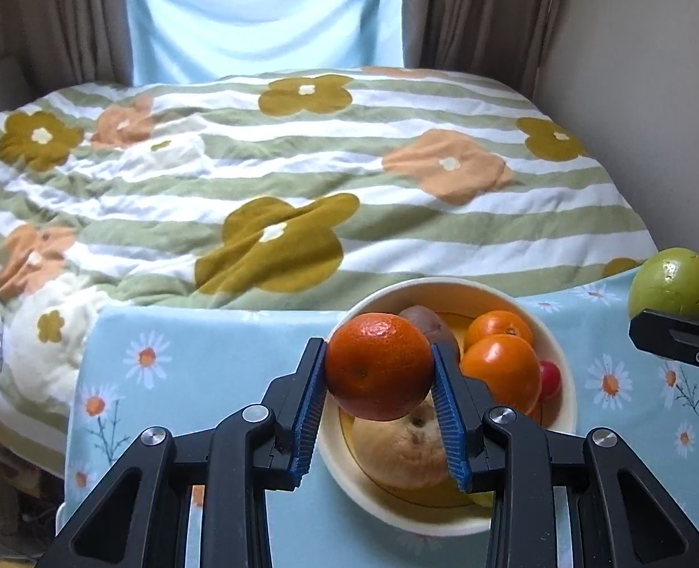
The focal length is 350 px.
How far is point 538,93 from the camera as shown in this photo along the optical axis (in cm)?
107.8

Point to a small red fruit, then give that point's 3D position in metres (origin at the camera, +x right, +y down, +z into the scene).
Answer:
(552, 378), at (0.150, 0.074, 0.223)

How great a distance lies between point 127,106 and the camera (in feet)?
2.809

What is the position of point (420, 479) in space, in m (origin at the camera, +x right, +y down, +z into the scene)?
(0.038, 0.112, 0.173)

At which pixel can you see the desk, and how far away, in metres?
(120, 349), 0.273 metres

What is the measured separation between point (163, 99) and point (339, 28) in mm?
729

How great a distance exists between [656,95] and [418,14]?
0.858 metres

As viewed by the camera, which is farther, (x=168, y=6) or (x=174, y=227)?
(x=168, y=6)

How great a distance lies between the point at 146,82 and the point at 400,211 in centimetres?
130.6

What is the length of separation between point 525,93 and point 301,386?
1.465 m

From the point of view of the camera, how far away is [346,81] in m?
0.892

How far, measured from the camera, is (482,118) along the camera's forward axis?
0.847 m

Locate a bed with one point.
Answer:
(291, 184)

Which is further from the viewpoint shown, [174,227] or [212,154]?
[212,154]

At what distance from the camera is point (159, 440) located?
0.226 ft

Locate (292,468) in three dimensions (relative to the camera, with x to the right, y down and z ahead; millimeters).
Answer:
(-14, 42, 71)

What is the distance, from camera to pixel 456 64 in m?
1.115

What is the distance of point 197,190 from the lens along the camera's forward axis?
66.8 cm

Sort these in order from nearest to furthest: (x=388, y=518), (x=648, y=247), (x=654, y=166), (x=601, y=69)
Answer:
(x=388, y=518) < (x=648, y=247) < (x=654, y=166) < (x=601, y=69)

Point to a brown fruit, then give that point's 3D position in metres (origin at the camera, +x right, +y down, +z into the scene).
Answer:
[430, 324], at (0.059, 0.030, 0.249)

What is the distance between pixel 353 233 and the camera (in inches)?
22.58
